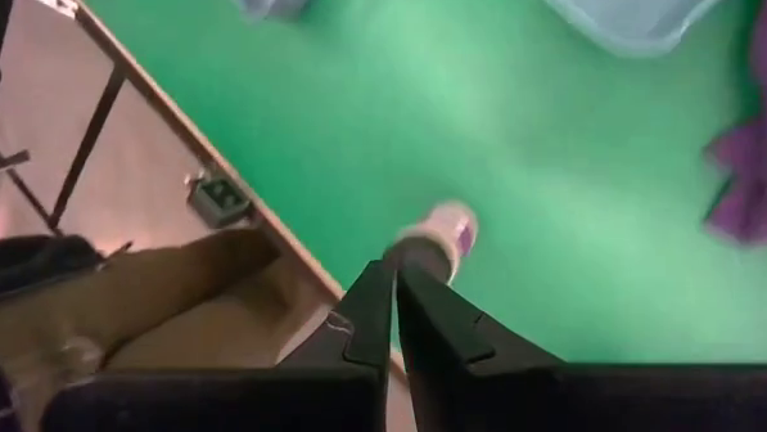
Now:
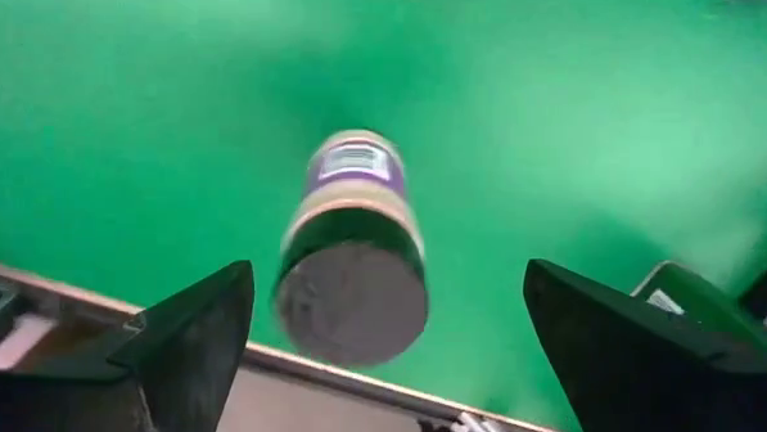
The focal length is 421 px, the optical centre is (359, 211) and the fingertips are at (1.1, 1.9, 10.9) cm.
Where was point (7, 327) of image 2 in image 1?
[236, 217]
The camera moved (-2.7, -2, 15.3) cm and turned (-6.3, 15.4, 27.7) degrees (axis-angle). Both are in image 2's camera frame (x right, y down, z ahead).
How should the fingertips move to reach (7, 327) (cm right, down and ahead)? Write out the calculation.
Same point in image 1: (236, 217)
Lens distortion: small
Corrected for the turn = (236, 217) rotated by (6.3, -15.4, -27.7) degrees = (113, 263)
Parallax in x = 113 - 7 = 106 px
Pixels from centre = 113 - 359 = -246 px
Depth = (focal length × move right - pixels from centre × move ahead) / parallax = (421 × (-2.7) - (-246) × 15.3) / 106 = (-1136.7 - (-3763.8)) / 106 = 2627.1 / 106 = 24.8 cm
Right of the camera ≈ -21.1 cm
Down from the camera ≈ 6.9 cm
From the fingertips = (right, down, depth) - fingertips = (-21.1, 6.9, 24.8) - (1.1, 1.9, 10.9) = (-22.2, 5.0, 13.9) cm
Between the fingers? no
